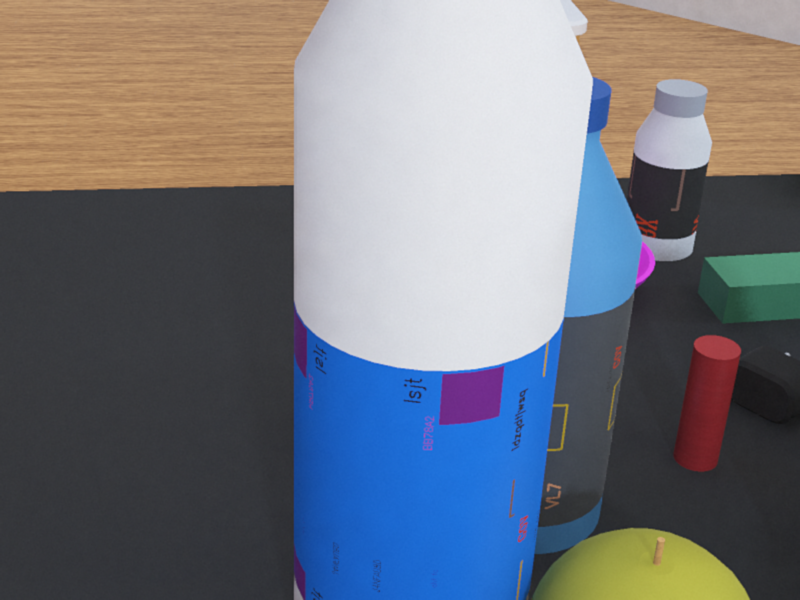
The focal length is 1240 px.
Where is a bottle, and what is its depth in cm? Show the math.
Location: (670, 169)
Edge pixels: (632, 163), (705, 176)
Apparent span = √((705 − 632)² + (176 − 163)²) = 74 px
True span ≈ 4.4 cm
Depth = focal length × true span / apparent span = 1240 × 4.4 / 74 = 73.7 cm
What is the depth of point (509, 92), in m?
0.331
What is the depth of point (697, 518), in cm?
55.5
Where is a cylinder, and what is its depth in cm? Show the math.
Location: (706, 402)
Edge pixels: (693, 470), (719, 336)
Apparent span = √((719 − 693)² + (470 − 336)²) = 136 px
True span ≈ 6.6 cm
Depth = focal length × true span / apparent span = 1240 × 6.6 / 136 = 60.2 cm
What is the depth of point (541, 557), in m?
0.528
